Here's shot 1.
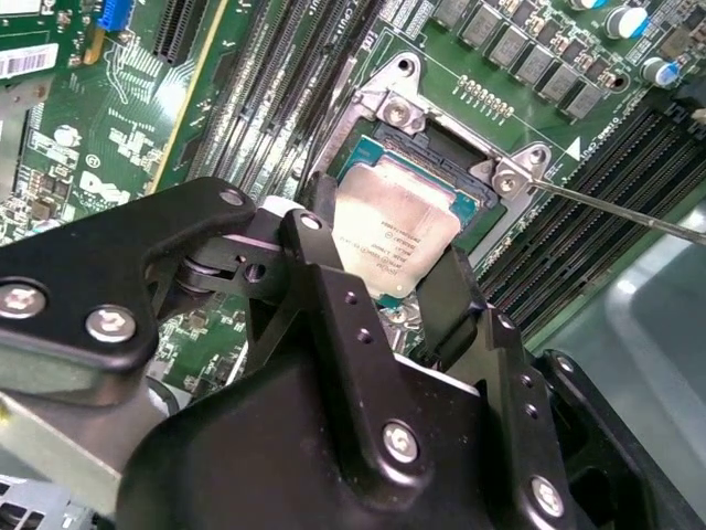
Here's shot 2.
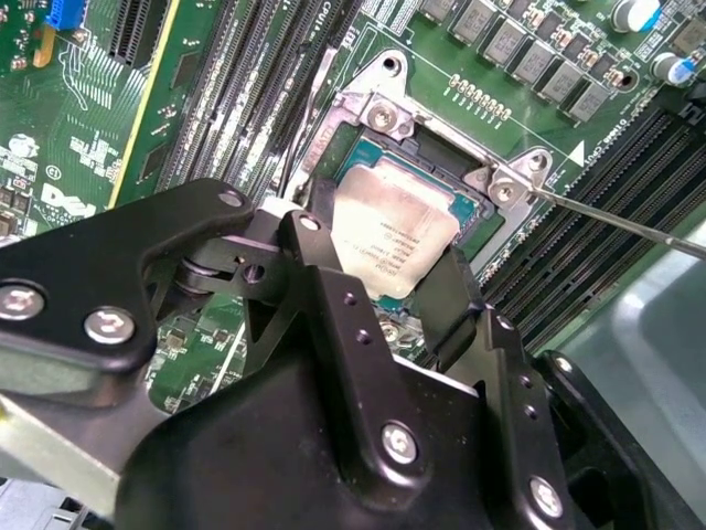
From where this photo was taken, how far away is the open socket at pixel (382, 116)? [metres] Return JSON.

{"result_m": 0.130}

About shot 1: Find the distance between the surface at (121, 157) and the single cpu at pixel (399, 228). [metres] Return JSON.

{"result_m": 0.107}

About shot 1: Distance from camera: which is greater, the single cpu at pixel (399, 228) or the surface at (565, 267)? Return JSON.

{"result": "surface at (565, 267)"}

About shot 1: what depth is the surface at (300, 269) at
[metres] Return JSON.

{"result_m": 0.097}

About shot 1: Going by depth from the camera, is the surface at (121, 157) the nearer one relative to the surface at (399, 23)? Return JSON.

{"result": false}

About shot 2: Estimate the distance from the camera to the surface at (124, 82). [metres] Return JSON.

{"result_m": 0.134}

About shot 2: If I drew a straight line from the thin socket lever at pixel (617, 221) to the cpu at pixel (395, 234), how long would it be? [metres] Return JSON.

{"result_m": 0.065}

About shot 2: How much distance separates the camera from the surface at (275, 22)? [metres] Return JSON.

{"result_m": 0.122}

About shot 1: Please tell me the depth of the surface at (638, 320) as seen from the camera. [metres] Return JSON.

{"result_m": 0.165}

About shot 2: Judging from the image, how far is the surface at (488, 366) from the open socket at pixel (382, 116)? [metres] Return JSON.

{"result_m": 0.077}

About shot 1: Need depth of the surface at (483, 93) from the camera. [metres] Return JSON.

{"result_m": 0.145}

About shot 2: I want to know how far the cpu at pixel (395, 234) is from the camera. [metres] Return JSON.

{"result_m": 0.149}

